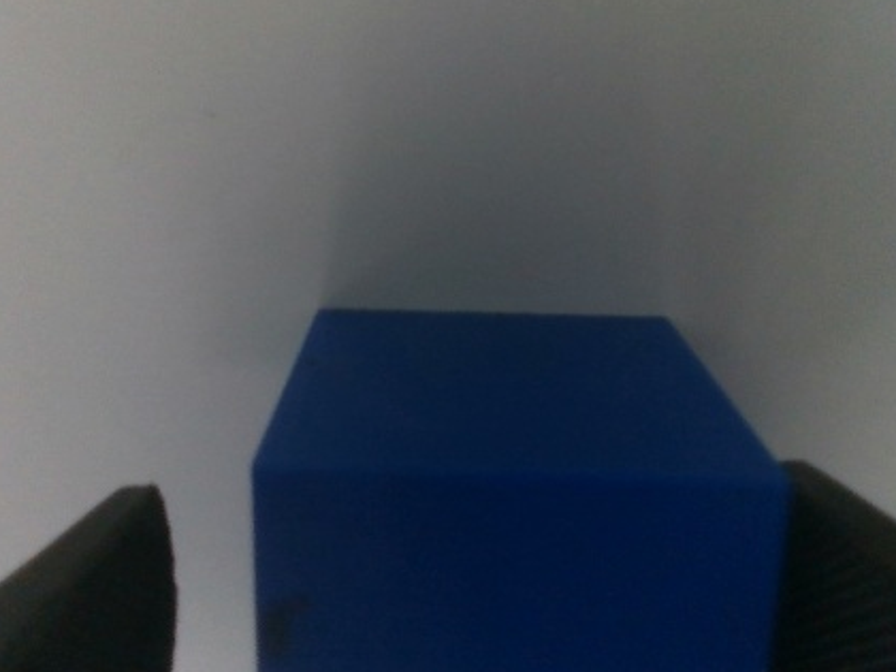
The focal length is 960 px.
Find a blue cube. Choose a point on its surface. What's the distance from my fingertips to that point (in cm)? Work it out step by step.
Where the fingertips would meet: at (468, 557), depth ≈ 11.9 cm
Blue cube: at (519, 487), depth ≈ 10.2 cm
Ahead = object depth − fingertip depth = 10.2 − 11.9 = -1.7 cm
Right of the fingertips ≈ 0.5 cm
Down from the fingertips ≈ -1.2 cm
Total distance = √(ahead² + right² + down²) = √((-1.7)² + 0.5² + (-1.2)²) = 2.1 cm
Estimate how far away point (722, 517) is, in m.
0.103
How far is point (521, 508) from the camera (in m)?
0.103
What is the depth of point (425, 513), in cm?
10.3
